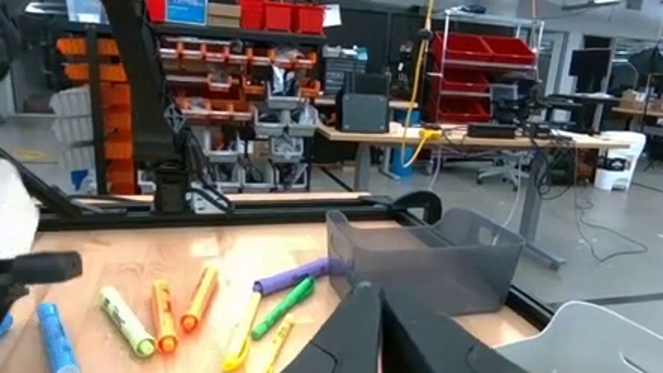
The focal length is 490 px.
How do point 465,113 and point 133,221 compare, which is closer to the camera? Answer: point 133,221
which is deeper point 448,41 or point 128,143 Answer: point 448,41
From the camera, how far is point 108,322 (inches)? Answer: 18.1 inches
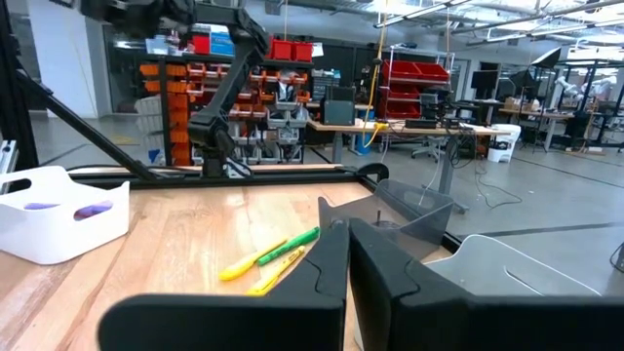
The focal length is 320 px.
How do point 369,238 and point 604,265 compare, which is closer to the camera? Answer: point 369,238
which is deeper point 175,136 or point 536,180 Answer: point 536,180
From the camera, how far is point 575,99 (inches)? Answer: 198.9 inches
